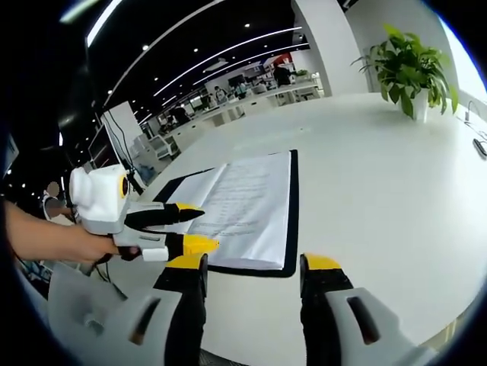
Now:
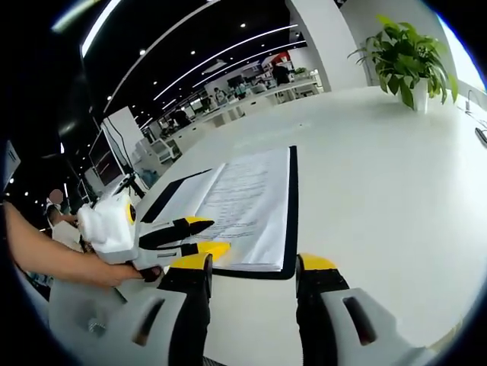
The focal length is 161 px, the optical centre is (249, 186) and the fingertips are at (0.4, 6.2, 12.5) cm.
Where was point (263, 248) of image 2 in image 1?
[264, 247]
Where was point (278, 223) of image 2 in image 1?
[279, 222]
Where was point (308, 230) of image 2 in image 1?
[307, 231]
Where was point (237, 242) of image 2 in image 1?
[238, 240]
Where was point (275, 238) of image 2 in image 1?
[276, 237]
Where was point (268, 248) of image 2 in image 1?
[268, 247]
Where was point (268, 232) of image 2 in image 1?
[269, 232]
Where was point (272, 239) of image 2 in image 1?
[273, 238]
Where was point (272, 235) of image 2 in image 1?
[273, 235]
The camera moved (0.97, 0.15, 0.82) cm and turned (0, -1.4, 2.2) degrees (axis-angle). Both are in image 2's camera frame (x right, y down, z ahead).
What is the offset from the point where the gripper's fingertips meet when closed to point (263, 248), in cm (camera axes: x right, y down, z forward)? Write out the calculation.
Same point in image 1: (264, 247)
Lens distortion: small
Corrected for the turn = (264, 247) rotated by (0, 1.4, -2.2) degrees = (270, 246)
Disparity in x = 270 − 263 = 7 px, too small to triangulate
Depth ≈ 18.2 cm
Right of the camera ≈ 1.7 cm
Down from the camera ≈ 7.4 cm
From the fingertips = (right, down, depth) − fingertips = (1.7, 7.4, 18.2) − (0.4, 6.2, 12.5) = (1.3, 1.2, 5.7) cm
If I closed now, would that point be between the fingertips? no
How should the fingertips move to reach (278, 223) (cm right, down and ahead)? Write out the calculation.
Same point in image 1: (279, 222)
Lens distortion: small
Corrected for the turn = (279, 222) rotated by (0, 1.4, -2.2) degrees = (284, 221)
Disparity in x = 284 − 278 = 6 px, too small to triangulate
Depth ≈ 20.8 cm
Right of the camera = (x − centre x) × depth / focal length = (278 − 249) × 20.8 / 161 = 3.7 cm
Down from the camera = (y − centre y) × depth / focal length = (223 − 186) × 20.8 / 161 = 4.8 cm
From the fingertips = (right, down, depth) − fingertips = (3.7, 4.8, 20.8) − (0.4, 6.2, 12.5) = (3.3, -1.4, 8.3) cm
If I closed now, would that point be between the fingertips? no
